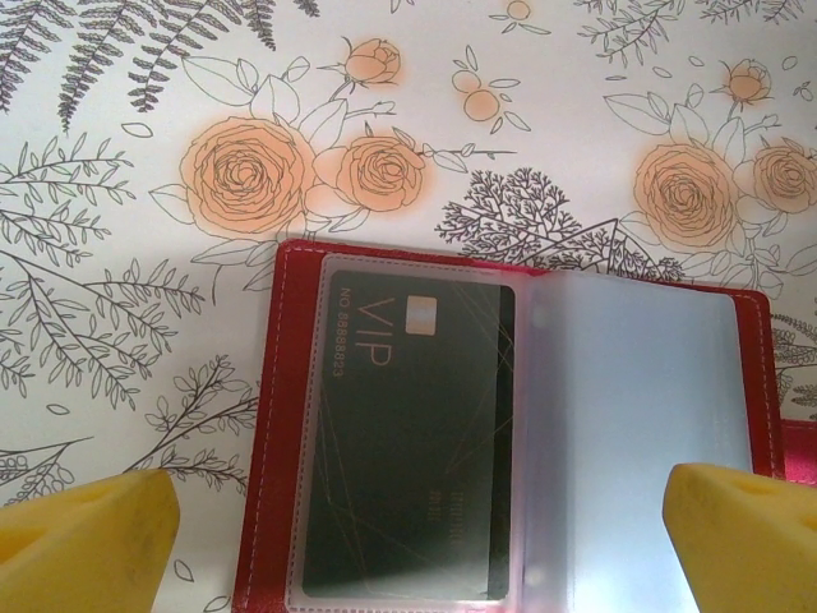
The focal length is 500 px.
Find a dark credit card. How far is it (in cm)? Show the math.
Location: (410, 501)
Edges: (316, 433), (511, 441)
Span in pixels = √((511 - 316)² + (441 - 433)²) = 195 px
Real span ≈ 5.4 cm
Distance = focal length × real span / span in pixels = 500 × 5.4 / 195 = 13.8 cm
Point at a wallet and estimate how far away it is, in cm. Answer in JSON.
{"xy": [478, 424], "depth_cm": 13.8}
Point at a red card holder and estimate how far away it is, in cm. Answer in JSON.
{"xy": [262, 577], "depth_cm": 12.8}
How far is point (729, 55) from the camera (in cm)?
18.6
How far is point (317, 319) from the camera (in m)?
0.139
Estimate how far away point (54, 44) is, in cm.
15.2
